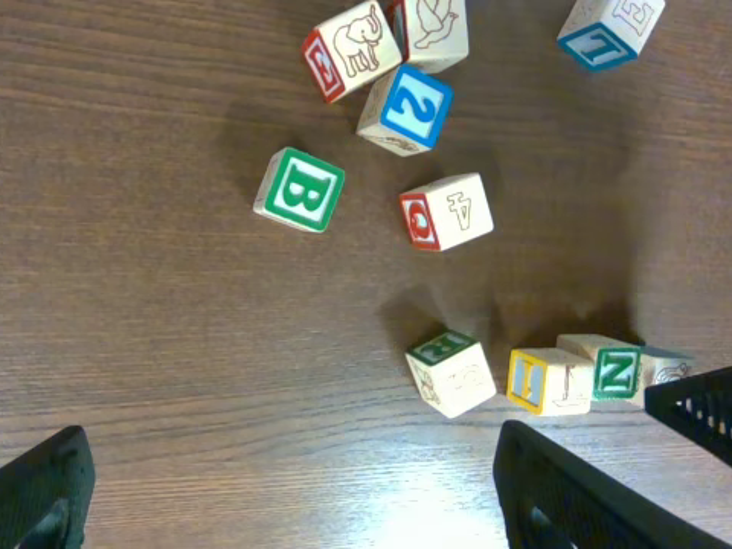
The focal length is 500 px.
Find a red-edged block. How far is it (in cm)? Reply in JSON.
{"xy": [415, 211], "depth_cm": 24.6}
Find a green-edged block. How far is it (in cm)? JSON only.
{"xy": [453, 342], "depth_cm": 25.9}
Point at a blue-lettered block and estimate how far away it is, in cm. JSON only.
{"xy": [609, 25], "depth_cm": 24.4}
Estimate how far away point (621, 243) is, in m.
0.30
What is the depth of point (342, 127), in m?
0.25
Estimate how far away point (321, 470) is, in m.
0.27
